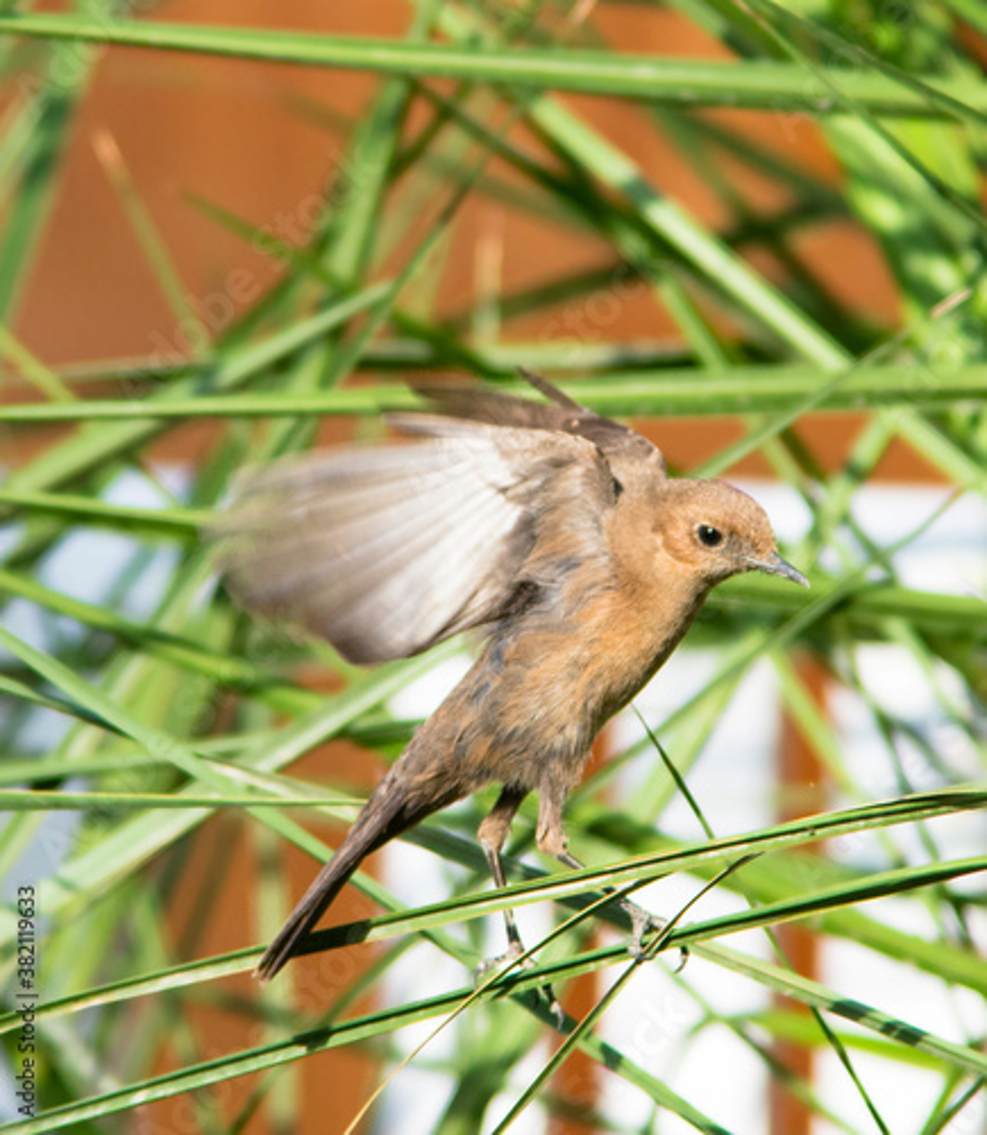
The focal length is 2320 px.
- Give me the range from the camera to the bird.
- 51.8 cm
